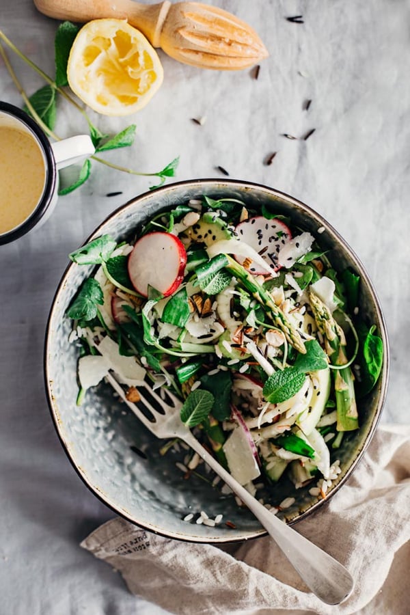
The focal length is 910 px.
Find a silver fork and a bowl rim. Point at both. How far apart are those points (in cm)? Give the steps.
Silver fork: at (283, 534), depth ≈ 53.8 cm
Bowl rim: at (382, 374), depth ≈ 54.0 cm
Difference across the image ≈ 11.1 cm
Depth difference = 54.0 − 53.8 = 0.2 cm
Distance = √(difference across the image² + depth difference²) = √(11.1² + 0.2²) = 11.1 cm
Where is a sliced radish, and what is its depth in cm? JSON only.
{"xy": [157, 263], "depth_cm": 54.5}
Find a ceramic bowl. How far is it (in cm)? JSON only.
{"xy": [121, 430], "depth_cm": 59.3}
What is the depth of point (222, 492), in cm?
58.9
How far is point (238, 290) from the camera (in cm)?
54.9
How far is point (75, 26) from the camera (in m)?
0.585
